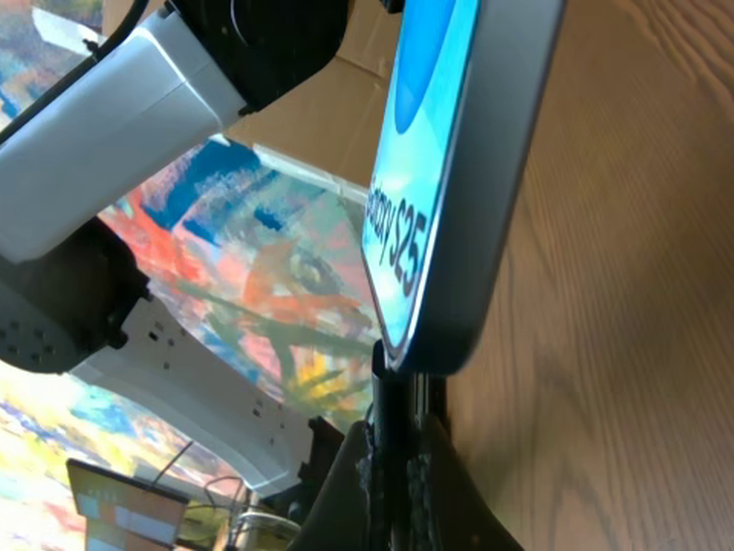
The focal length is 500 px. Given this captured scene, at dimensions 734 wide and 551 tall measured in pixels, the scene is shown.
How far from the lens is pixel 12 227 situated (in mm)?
280

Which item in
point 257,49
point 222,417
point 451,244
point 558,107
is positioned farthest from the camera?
point 558,107

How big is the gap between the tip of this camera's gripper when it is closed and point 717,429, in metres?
0.244

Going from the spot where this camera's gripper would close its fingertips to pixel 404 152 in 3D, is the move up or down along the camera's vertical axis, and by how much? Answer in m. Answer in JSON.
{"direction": "up", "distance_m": 0.052}

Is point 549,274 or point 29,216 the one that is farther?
point 549,274

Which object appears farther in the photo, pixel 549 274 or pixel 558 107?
pixel 558 107

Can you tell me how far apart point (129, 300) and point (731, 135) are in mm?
426

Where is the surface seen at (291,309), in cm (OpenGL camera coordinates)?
(-17.6, -8.0, -117.1)

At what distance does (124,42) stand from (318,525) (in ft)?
0.765

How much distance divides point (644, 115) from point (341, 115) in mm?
509

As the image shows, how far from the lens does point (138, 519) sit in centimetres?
167.9

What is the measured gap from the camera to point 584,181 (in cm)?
45.2

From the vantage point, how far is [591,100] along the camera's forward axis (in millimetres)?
495

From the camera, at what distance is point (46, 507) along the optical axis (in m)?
2.233

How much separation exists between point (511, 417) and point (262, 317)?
0.857 m

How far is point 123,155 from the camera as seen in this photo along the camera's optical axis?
25.1 centimetres

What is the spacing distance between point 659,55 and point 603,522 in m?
0.371

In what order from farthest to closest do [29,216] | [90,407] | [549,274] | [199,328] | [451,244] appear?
[90,407]
[199,328]
[549,274]
[29,216]
[451,244]

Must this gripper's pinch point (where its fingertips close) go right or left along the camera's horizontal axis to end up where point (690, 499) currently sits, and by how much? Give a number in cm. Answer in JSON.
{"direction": "right", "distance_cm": 16.6}

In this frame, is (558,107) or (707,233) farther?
(558,107)

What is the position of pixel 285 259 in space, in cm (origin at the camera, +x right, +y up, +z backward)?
(-17.4, 3.4, -106.8)

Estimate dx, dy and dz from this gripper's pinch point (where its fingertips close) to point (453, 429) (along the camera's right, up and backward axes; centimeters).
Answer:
(9.0, -12.9, -43.2)

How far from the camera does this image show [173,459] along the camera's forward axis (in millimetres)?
1684

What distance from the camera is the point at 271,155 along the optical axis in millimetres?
881

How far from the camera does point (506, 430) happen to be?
430 mm

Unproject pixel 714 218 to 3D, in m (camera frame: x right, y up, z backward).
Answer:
(0.216, 0.036, -0.301)

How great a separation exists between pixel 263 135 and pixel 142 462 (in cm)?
148.5
